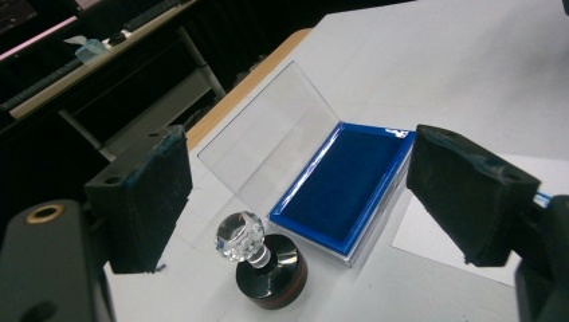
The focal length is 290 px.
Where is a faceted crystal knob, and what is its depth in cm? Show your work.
Location: (239, 238)
Endpoints: (238, 261), (252, 213)
Span in pixels = √((252 − 238)² + (261 − 213)²) = 50 px
True span ≈ 3.1 cm
Distance = focal length × true span / span in pixels = 290 × 3.1 / 50 = 18.0 cm
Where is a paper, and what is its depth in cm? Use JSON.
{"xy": [422, 238], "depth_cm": 21.1}
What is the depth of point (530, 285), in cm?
6.3
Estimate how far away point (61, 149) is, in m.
1.37
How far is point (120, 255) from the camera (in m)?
0.07
